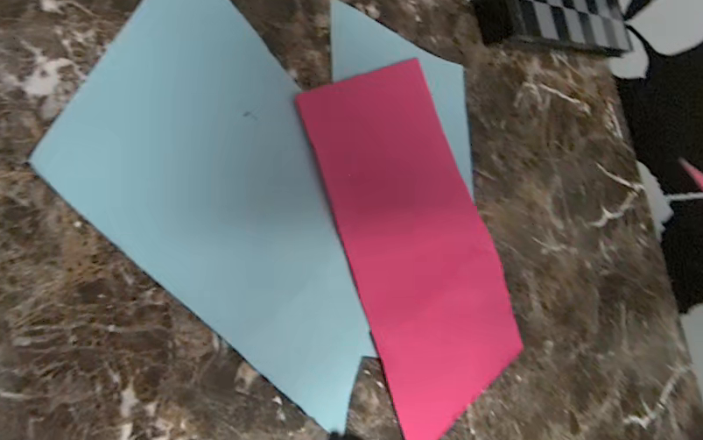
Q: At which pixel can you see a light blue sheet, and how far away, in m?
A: [196, 181], 0.283m
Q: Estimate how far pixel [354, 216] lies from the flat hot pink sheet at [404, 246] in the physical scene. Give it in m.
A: 0.048m
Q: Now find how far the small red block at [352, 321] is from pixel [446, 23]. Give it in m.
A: small red block not found
